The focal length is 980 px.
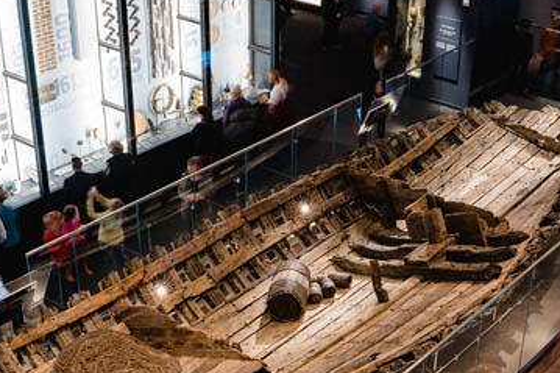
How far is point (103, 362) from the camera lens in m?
7.75

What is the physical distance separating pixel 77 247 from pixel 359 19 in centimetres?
1138

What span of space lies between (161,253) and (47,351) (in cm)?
156

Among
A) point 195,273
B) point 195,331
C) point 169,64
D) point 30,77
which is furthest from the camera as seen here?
point 169,64

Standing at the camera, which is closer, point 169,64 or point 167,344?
point 167,344

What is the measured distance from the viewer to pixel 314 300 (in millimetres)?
9726

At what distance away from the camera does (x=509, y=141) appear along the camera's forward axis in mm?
12813

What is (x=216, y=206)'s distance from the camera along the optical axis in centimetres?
1135

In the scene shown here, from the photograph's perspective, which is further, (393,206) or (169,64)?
(169,64)

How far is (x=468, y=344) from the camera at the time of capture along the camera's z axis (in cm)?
890

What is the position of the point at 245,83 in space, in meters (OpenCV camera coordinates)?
(-0.52, -1.57, 14.94)

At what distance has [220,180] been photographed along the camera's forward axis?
453 inches

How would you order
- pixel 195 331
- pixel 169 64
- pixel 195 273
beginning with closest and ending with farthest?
pixel 195 331 → pixel 195 273 → pixel 169 64

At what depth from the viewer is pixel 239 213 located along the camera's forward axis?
10.2 m

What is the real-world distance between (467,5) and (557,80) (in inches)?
75.3

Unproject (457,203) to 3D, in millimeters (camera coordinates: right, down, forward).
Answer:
(1944, 188, 10702)

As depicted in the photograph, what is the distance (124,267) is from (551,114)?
6.86 meters

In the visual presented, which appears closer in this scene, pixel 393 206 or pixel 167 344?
pixel 167 344

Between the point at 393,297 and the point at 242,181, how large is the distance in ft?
9.33

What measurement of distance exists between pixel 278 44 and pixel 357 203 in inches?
172

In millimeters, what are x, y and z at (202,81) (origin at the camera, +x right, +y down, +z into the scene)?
(-1123, -1503, 14117)

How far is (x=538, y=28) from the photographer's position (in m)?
16.7

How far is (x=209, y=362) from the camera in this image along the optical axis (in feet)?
25.7
